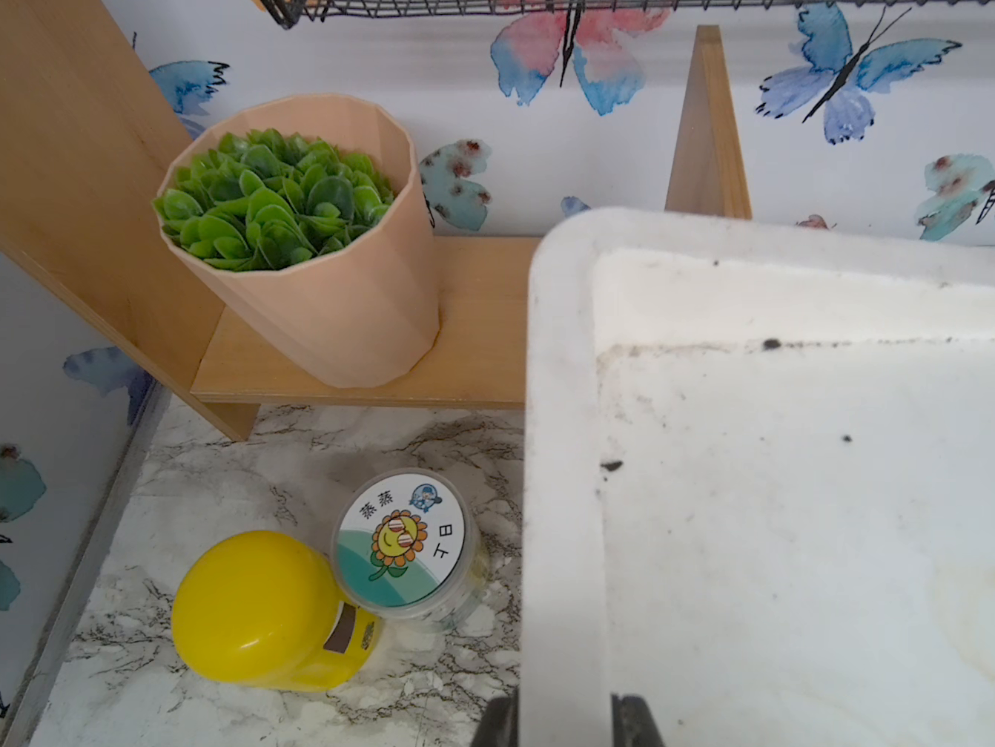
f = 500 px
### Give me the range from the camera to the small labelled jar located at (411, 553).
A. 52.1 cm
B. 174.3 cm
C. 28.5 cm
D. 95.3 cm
C

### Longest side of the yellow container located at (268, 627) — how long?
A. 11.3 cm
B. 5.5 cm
A

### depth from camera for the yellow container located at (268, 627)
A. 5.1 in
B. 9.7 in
B

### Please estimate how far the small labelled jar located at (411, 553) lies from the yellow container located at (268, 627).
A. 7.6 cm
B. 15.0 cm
A

